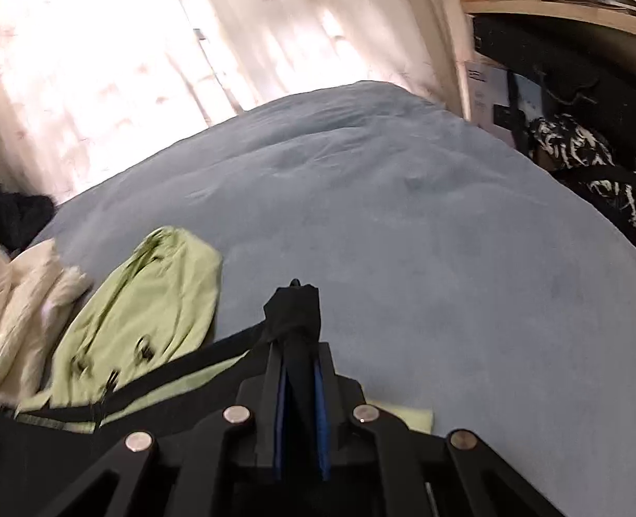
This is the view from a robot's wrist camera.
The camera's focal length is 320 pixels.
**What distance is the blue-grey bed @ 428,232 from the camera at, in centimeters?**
Roughly 34.4cm from the viewpoint.

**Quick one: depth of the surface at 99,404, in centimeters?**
Roughly 24.9cm.

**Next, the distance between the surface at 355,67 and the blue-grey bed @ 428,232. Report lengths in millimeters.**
Somewhere around 911mm.

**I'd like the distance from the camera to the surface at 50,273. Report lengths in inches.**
It's 15.1in away.

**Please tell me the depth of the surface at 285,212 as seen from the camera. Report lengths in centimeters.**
Looks like 45.0cm.

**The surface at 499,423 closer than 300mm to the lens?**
yes

